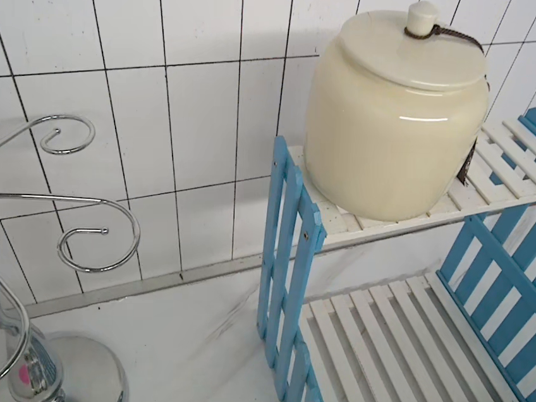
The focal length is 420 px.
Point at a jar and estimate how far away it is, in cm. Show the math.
Pixel: (399, 94)
Endpoints: (314, 77), (474, 141)
Apparent size = sqrt((474 - 314)**2 + (141 - 77)**2) = 172 px
Real size ~ 11.4 cm
Depth = focal length * real size / apparent size = 420 * 11.4 / 172 = 27.8 cm
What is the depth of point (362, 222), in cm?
33.1
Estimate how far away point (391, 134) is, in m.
0.268
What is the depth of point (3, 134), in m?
0.417
